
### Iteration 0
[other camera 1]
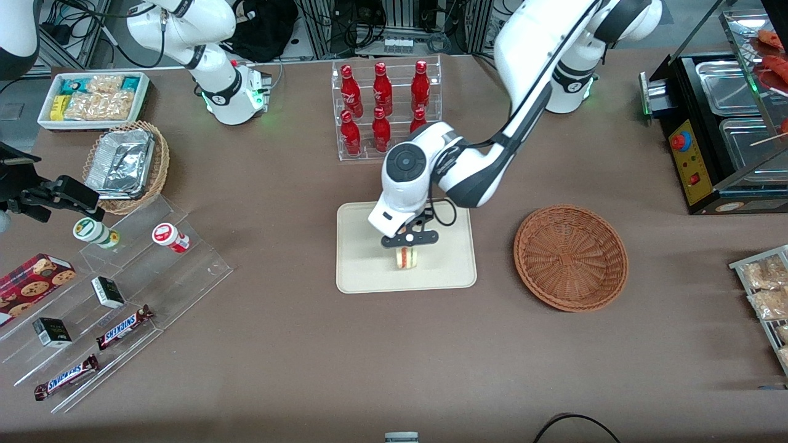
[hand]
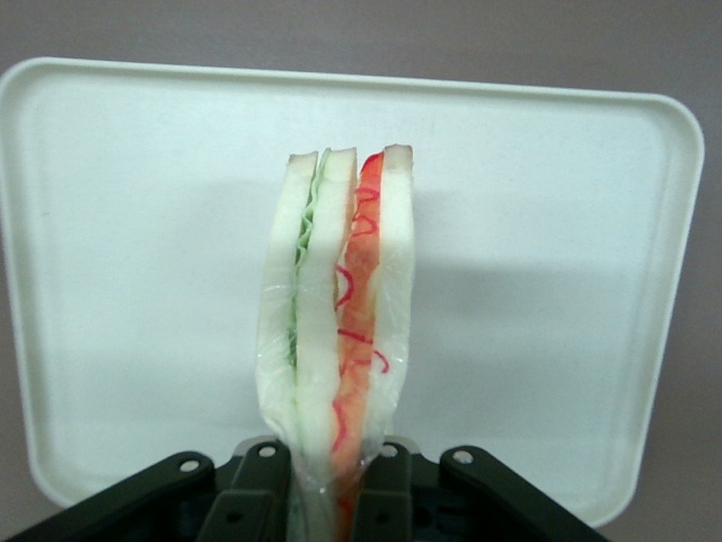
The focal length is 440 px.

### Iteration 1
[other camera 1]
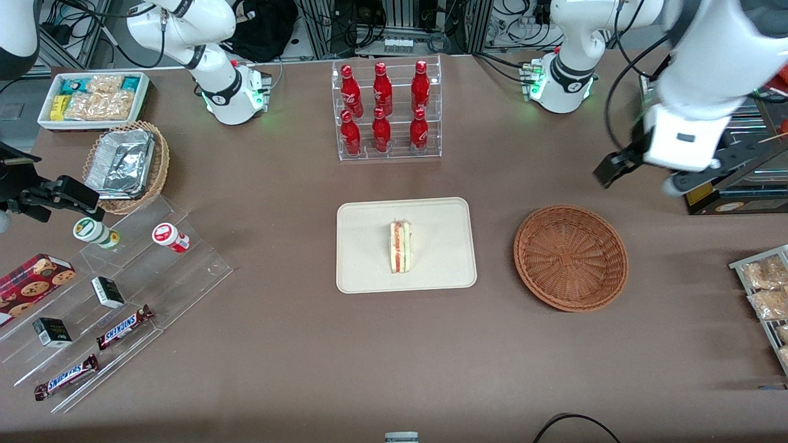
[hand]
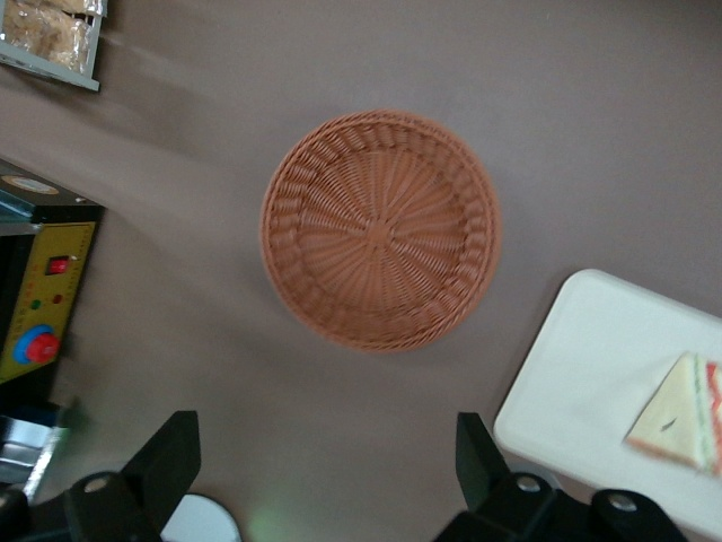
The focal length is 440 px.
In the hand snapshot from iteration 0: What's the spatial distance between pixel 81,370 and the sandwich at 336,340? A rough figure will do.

approx 23 centimeters

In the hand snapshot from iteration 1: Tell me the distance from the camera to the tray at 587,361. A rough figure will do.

Maybe 57 centimeters.

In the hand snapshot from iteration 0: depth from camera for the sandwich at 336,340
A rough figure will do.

It's 12 centimeters away.

